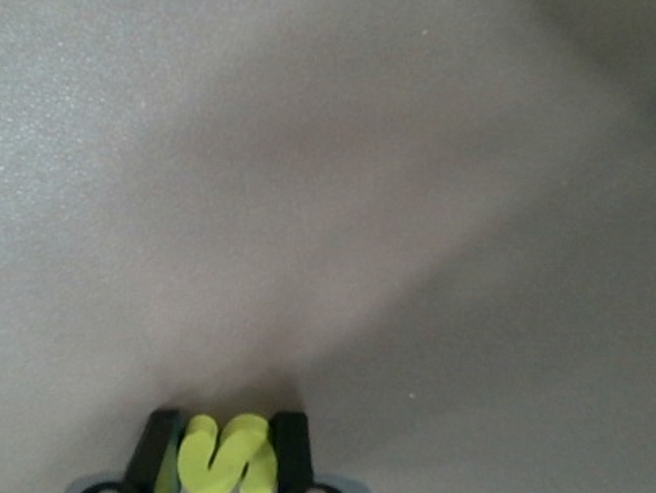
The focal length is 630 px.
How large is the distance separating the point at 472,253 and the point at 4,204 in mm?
112

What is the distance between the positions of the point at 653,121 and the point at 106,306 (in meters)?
0.134

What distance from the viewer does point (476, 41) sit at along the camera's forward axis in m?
0.141

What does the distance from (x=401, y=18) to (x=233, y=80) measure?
0.040 m

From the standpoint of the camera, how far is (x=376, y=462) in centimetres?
16.3

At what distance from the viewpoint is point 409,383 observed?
159 mm

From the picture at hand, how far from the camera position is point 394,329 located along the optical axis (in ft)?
0.510

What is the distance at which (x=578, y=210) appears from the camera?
151 mm

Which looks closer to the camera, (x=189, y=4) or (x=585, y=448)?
(x=189, y=4)

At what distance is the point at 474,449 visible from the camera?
0.538ft

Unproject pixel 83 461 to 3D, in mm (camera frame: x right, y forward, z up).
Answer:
(-63, 158, -55)

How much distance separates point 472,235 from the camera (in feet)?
0.496

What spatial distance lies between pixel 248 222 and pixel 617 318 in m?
0.092

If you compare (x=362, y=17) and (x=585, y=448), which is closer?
(x=362, y=17)

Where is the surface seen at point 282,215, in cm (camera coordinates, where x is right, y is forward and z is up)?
(-1.1, 14.7, 0.7)

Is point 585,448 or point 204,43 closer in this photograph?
point 204,43

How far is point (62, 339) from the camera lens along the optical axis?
15.1 cm

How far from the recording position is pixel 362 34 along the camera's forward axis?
0.457ft

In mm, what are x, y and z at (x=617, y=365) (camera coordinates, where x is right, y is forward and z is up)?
(70, 161, -29)

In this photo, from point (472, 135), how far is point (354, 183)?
2.9 centimetres
